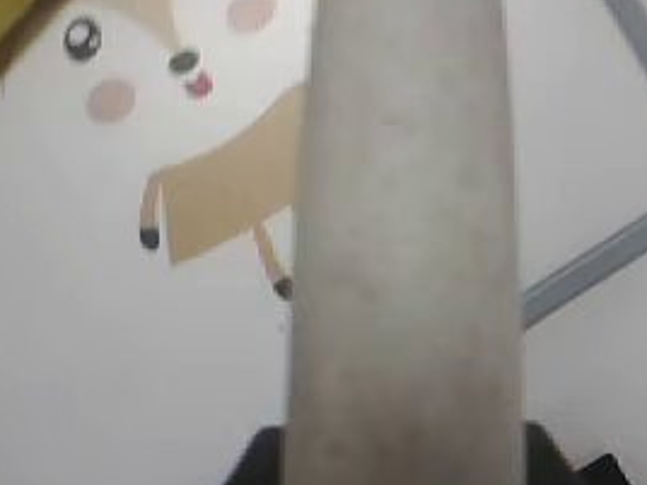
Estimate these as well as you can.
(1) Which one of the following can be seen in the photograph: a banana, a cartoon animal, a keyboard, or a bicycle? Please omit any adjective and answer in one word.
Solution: Animal
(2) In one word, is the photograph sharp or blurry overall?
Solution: Blurry
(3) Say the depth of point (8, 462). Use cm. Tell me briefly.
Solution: Looking through the camera, point (8, 462) is about 33.3 cm away.
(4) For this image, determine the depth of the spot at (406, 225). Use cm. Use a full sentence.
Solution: The estimated depth of the spot at (406, 225) from the camera is 9.3 cm.
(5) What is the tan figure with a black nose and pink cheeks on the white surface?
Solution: It is a cartoon drawing of an animal.
